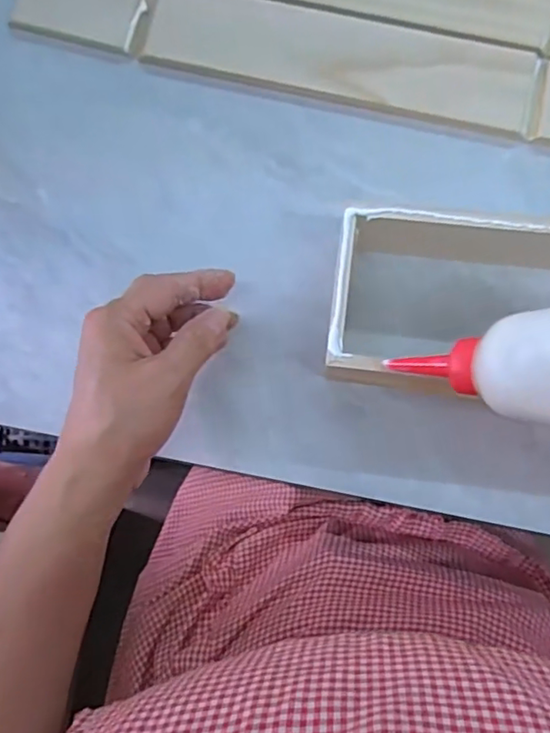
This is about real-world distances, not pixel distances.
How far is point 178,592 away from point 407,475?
17.8cm

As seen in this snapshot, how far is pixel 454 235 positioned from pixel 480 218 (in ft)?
0.186

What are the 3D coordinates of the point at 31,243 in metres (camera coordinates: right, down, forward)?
(-0.170, -0.084, 0.432)

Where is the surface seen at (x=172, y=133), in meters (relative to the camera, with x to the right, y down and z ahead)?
(-0.071, -0.162, 0.439)

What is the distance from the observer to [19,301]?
0.423 metres

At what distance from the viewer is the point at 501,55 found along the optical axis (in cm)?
41.6

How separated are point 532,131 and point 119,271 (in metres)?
0.299

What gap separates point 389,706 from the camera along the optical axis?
164 millimetres

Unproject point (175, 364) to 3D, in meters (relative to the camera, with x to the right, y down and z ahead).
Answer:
(-0.054, 0.001, 0.320)

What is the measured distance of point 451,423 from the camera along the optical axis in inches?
14.81

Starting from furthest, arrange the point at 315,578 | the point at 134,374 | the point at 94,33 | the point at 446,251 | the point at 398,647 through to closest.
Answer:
the point at 94,33
the point at 446,251
the point at 315,578
the point at 134,374
the point at 398,647

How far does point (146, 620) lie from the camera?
39.0cm

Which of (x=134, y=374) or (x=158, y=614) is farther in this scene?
(x=158, y=614)

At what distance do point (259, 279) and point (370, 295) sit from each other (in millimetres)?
77

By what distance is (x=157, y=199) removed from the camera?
0.431 meters

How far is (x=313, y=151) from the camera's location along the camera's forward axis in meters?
0.418

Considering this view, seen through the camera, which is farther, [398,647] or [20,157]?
[20,157]

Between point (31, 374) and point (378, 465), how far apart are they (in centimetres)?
24.8

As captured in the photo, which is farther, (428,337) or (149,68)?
(149,68)

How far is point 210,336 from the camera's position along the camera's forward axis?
0.340m

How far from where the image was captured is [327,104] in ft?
1.382

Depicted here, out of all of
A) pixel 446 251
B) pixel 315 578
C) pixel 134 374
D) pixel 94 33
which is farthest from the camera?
pixel 94 33

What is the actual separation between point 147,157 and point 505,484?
33.8cm
